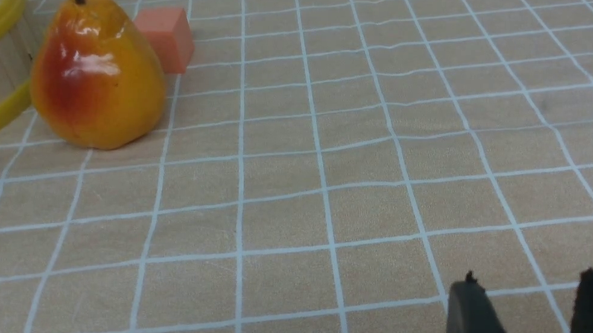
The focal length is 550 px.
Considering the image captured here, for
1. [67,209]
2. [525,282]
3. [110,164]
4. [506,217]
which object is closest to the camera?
[525,282]

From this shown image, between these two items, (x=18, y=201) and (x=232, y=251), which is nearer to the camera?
(x=232, y=251)

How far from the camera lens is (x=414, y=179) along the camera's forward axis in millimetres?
306

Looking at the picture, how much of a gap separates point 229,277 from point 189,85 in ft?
0.61

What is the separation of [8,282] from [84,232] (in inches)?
1.69

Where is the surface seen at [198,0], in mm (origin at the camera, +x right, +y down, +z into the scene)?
(-92, -156, 526)

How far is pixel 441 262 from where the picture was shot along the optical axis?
0.26 meters

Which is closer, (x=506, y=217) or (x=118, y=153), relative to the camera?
(x=506, y=217)

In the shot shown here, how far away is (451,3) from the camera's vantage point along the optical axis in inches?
18.67

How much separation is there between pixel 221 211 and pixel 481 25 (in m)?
0.27

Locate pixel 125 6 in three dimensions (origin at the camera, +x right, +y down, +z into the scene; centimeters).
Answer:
(-16.3, -15.2, 53.5)

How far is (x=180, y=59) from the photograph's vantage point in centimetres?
41.2

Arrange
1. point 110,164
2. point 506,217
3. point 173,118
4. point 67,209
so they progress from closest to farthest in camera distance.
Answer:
point 506,217
point 67,209
point 110,164
point 173,118

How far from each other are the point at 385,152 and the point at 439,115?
0.171 feet

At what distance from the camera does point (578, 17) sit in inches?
17.27

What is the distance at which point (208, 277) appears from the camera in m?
0.27

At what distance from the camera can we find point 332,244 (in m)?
0.28

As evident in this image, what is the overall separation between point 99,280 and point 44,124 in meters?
0.16

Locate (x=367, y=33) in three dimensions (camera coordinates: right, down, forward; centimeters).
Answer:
(5.7, -10.8, 44.7)

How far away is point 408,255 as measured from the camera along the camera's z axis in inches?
10.43

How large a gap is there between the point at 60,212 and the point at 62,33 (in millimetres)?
102

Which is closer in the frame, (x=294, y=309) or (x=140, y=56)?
(x=294, y=309)

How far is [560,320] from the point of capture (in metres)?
0.23
